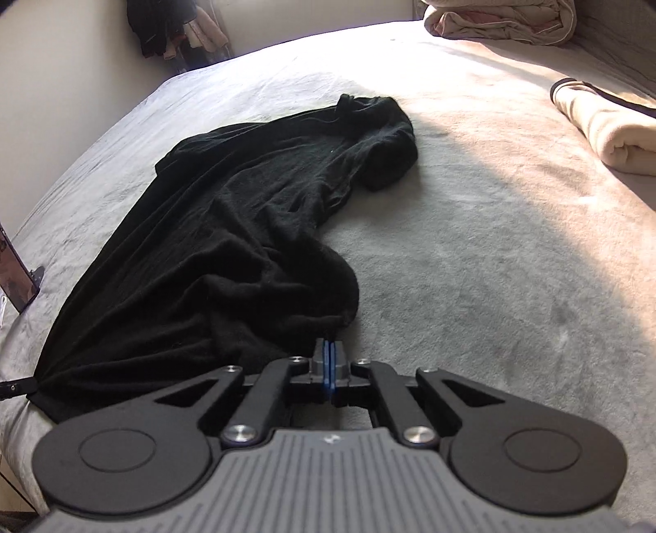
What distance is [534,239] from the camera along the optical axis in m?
0.181

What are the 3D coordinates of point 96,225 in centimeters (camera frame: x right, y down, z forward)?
(-38.1, -7.6, 38.6)

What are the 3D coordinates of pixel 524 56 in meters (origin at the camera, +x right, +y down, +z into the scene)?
(0.437, -0.485, 0.447)

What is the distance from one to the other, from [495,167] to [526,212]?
0.219 ft

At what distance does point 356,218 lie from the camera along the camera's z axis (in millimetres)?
236

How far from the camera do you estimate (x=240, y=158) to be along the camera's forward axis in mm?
342

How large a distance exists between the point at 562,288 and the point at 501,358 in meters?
0.067

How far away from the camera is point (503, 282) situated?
0.168 meters

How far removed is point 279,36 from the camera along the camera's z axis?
1.883m

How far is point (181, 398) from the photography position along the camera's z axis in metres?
0.070

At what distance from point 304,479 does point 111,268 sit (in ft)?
1.105

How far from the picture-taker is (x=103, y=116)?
146.6 cm

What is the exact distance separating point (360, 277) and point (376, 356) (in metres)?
0.057

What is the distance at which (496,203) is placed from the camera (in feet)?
0.695

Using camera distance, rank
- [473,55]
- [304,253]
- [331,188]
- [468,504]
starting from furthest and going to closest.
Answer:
1. [473,55]
2. [331,188]
3. [304,253]
4. [468,504]

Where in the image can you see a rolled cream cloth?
(615,131)

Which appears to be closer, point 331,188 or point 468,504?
point 468,504

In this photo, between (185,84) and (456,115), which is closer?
(456,115)
